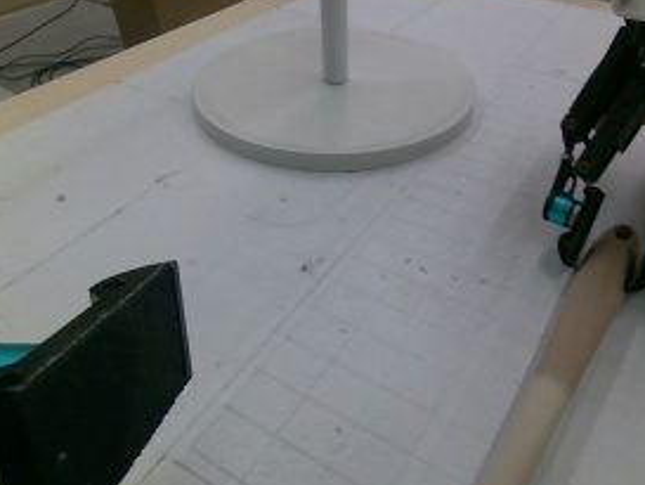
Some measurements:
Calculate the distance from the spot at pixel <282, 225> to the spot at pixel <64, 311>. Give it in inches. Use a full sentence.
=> Between the spot at pixel <282, 225> and the spot at pixel <64, 311>, the distance is 4.3 inches.
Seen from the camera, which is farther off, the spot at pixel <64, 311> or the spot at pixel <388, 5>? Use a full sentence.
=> Given the spot at pixel <64, 311> and the spot at pixel <388, 5>, the farther one from the lens is the spot at pixel <388, 5>.
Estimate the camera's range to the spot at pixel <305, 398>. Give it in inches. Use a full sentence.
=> The camera sees the spot at pixel <305, 398> at a depth of 8.1 inches.
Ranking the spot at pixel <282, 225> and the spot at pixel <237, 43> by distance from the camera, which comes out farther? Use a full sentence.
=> For the spot at pixel <282, 225> versus the spot at pixel <237, 43>, the deeper object is the spot at pixel <237, 43>.
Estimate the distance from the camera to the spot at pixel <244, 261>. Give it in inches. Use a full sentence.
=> The spot at pixel <244, 261> lies at roughly 10.4 inches from the camera.
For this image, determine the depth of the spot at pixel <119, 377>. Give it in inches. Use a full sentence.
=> The spot at pixel <119, 377> has a depth from the camera of 3.0 inches.
